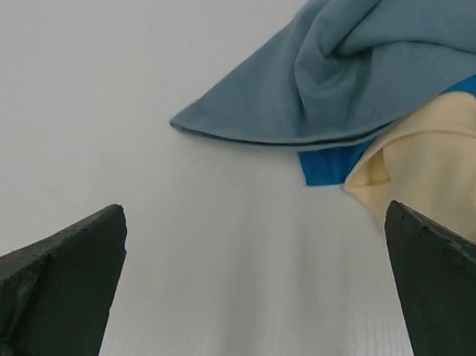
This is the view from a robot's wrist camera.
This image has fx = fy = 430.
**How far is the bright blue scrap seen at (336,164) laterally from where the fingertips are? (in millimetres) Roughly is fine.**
right: 48 millimeters

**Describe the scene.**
Pieces of fabric in grey-blue, bright blue and cream lie overlapping at the upper right of a smooth, pale surface. The rest of the surface is mostly bare. Two dark gripper fingers reach in from the lower left and lower right.

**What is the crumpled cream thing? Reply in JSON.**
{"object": "cloth"}

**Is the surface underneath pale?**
Yes, the surface is a pale, whitish colour.

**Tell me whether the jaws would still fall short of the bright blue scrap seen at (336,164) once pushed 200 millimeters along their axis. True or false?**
false

